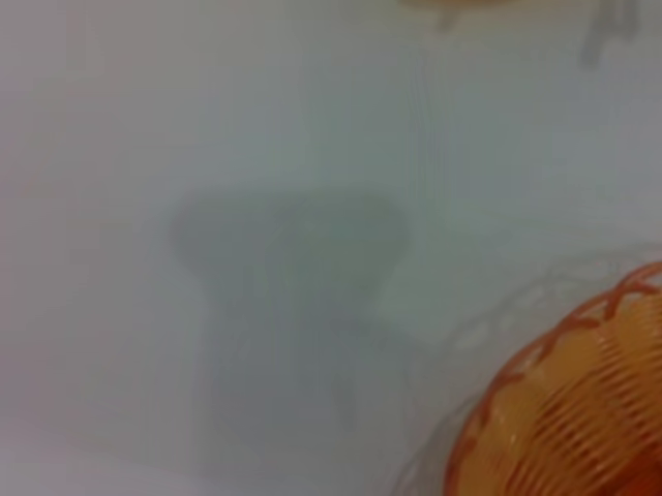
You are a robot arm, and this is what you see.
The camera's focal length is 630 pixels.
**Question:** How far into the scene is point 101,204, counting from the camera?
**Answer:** 13 in

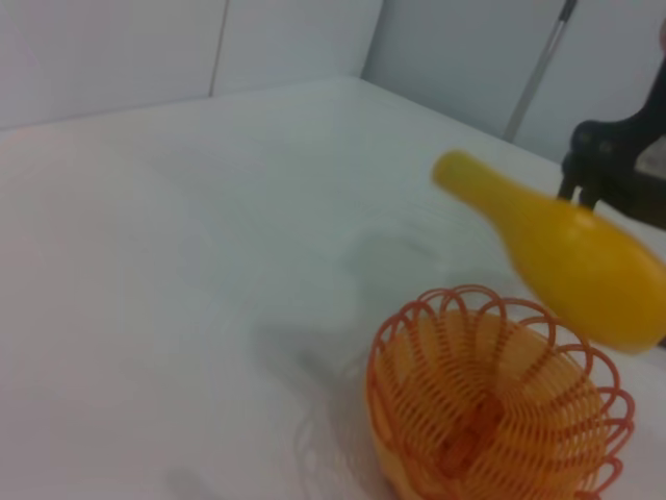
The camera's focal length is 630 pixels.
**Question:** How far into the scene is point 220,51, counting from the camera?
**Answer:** 26 in

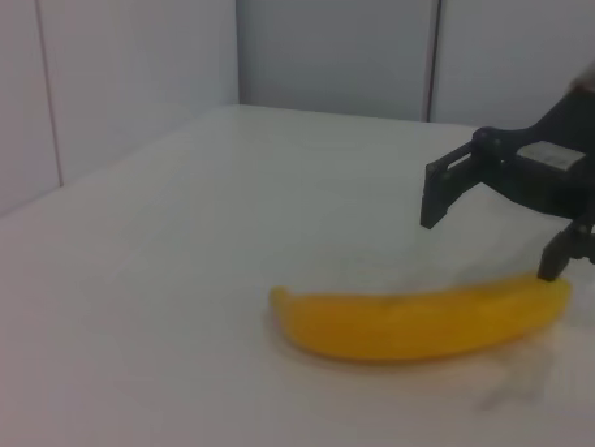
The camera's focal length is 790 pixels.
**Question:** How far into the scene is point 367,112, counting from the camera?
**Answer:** 38 in

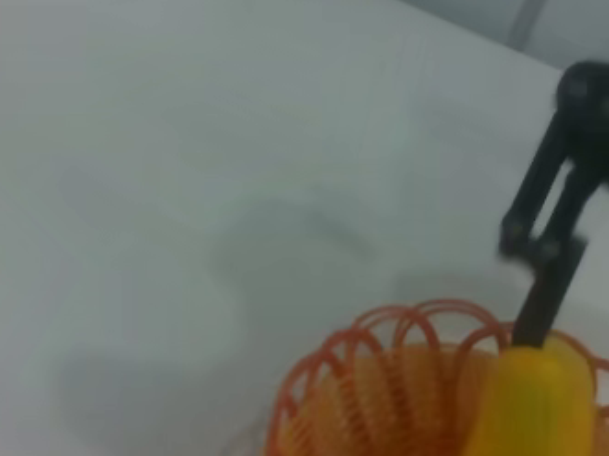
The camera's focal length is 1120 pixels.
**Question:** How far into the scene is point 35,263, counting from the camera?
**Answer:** 16 in

